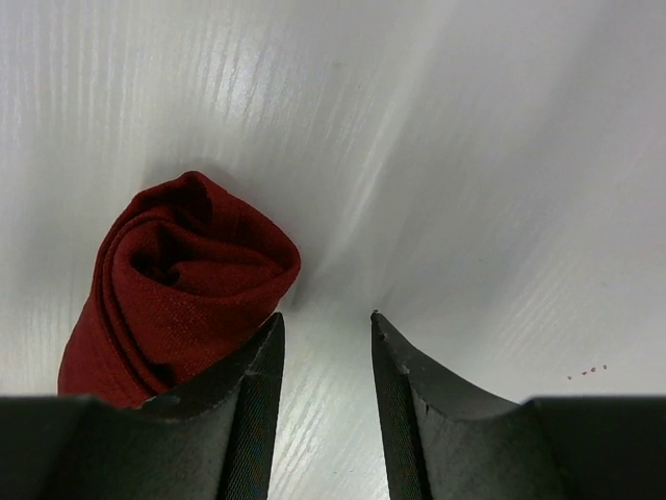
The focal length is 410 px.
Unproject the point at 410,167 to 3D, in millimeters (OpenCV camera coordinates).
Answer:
(25, -26, 127)

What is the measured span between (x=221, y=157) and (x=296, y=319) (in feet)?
0.219

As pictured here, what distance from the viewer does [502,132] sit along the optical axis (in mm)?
119

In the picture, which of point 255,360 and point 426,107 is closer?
point 255,360

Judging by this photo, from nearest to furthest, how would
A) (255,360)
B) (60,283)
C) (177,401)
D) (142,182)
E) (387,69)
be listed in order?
(177,401)
(255,360)
(387,69)
(142,182)
(60,283)

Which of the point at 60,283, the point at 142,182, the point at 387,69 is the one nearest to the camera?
the point at 387,69

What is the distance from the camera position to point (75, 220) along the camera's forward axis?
6.07 inches

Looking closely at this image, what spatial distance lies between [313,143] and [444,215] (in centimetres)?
4.8

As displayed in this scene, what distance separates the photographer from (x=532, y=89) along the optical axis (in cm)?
11.2

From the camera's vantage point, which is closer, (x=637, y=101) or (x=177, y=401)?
(x=177, y=401)

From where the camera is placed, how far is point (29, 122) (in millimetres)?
139

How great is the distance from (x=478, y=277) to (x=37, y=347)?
199 millimetres

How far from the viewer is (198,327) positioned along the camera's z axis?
12.8 centimetres

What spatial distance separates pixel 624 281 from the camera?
13.4 centimetres

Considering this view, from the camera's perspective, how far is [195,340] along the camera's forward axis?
129 mm

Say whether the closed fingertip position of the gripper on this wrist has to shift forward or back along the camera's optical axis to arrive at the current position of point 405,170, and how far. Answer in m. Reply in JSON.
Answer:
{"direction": "back", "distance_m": 0.022}

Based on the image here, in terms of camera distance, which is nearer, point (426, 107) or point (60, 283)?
point (426, 107)

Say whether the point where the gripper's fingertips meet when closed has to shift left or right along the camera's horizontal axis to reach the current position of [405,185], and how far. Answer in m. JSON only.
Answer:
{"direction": "right", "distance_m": 0.026}

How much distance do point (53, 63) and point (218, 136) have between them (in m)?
0.057

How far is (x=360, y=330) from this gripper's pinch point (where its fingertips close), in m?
0.019

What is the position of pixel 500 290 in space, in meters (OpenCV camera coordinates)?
(0.059, 0.014, 0.141)

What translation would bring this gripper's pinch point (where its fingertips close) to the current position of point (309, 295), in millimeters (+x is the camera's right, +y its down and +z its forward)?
(-6, -4, 5)

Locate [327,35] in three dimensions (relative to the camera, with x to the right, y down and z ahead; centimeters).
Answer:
(-0.1, -6.0, 11.4)

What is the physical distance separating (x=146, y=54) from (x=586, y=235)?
0.148m

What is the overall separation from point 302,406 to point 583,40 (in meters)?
0.166

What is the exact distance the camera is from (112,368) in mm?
133

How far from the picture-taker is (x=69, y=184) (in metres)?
0.148
